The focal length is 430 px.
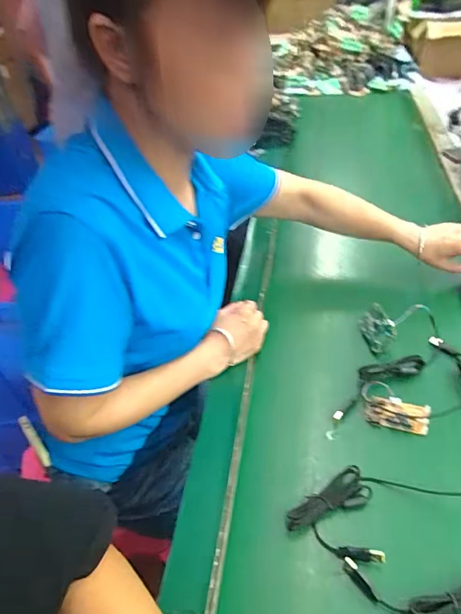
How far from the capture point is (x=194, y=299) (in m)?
0.609

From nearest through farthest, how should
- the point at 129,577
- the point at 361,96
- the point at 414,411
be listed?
1. the point at 129,577
2. the point at 414,411
3. the point at 361,96

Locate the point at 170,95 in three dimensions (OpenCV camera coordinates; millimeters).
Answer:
(-58, -206, 490)

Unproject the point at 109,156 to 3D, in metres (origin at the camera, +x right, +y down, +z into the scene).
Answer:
(-0.129, -0.157, 0.521)

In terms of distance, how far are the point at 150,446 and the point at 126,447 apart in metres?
0.040

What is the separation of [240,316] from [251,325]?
0.97 inches

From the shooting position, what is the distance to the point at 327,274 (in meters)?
0.872

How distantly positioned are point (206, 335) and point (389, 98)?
1.659 m

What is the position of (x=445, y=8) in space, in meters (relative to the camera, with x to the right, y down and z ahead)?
(0.903, -1.211, 1.986)

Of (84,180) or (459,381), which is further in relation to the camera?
(459,381)

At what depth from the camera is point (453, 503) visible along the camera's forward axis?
0.427 meters

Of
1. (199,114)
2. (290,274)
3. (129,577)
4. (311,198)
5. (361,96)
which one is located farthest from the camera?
(361,96)

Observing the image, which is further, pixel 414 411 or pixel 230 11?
pixel 414 411

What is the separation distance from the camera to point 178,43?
451 millimetres

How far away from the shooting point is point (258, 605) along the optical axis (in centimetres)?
40.7

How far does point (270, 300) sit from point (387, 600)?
598mm

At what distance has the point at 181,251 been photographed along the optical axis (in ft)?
1.847

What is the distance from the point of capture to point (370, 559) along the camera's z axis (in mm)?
395

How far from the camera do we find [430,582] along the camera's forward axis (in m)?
0.378

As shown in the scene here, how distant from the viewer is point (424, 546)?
40.6cm

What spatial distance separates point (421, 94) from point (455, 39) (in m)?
0.297

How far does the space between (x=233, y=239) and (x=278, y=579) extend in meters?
0.918

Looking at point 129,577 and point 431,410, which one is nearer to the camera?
point 129,577
